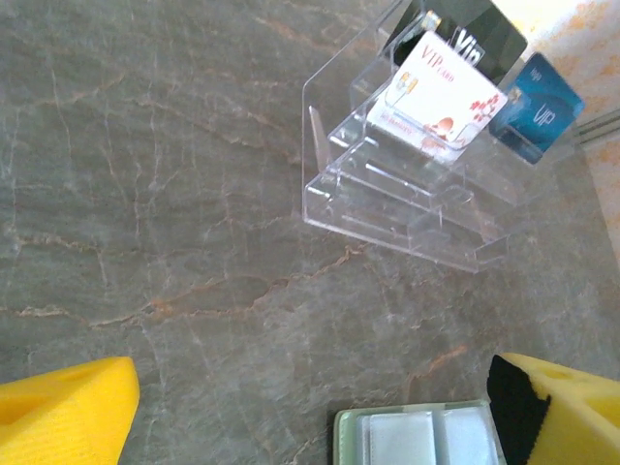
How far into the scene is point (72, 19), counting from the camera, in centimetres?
17.5 centimetres.
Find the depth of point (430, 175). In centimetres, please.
26.6 centimetres.
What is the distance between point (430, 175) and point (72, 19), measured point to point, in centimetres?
22.4 centimetres.
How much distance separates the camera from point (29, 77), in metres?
0.157 metres.
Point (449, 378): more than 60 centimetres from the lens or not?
No.
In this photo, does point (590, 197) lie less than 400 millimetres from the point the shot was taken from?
No.
